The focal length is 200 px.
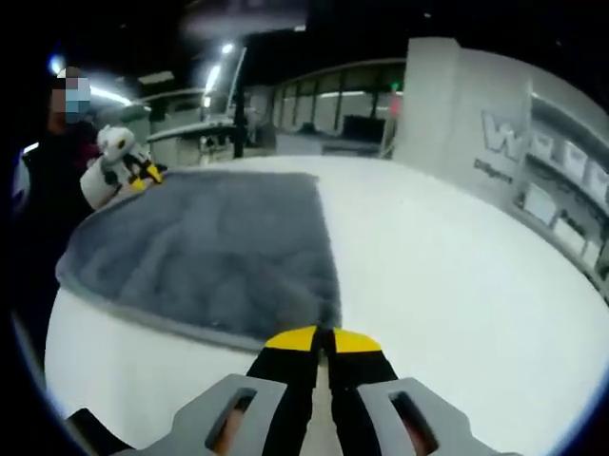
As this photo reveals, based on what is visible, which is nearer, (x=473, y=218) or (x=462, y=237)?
(x=462, y=237)

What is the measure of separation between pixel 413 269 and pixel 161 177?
19.02 inches

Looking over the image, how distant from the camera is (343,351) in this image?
0.260 ft

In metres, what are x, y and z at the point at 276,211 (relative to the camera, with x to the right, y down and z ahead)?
(-0.049, -0.030, 0.237)

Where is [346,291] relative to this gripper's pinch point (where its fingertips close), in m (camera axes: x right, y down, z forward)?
(0.013, -0.011, 0.030)

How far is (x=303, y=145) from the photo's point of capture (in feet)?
6.928

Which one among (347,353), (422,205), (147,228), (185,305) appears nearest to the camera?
(347,353)

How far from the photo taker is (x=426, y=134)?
6.582ft

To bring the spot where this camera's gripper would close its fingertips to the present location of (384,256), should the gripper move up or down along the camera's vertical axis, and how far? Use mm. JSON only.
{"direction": "up", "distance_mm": 33}

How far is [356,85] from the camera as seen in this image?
312.5 cm

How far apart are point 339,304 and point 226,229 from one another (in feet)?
0.432

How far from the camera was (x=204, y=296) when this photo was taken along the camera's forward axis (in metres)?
0.121

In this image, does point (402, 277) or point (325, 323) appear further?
point (402, 277)

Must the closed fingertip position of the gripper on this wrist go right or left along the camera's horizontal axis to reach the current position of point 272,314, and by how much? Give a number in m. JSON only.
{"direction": "left", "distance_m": 0.040}

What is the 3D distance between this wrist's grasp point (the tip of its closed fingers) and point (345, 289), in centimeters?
3.6

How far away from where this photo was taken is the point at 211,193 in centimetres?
26.1

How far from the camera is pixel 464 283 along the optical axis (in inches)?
7.03

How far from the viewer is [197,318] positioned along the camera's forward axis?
0.107m

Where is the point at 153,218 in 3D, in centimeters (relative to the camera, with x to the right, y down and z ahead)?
(-19.6, -2.1, 18.2)

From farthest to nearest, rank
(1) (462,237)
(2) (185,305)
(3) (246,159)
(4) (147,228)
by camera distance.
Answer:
(3) (246,159) → (1) (462,237) → (4) (147,228) → (2) (185,305)

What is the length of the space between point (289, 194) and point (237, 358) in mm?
238

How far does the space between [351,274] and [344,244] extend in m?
0.048

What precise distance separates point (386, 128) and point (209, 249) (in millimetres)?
2794

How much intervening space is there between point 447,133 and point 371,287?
8.504ft

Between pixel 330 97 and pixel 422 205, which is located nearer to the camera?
pixel 422 205

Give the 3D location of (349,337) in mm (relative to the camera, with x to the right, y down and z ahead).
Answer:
(16, 51, 92)

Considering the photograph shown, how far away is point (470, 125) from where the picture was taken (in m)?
1.584
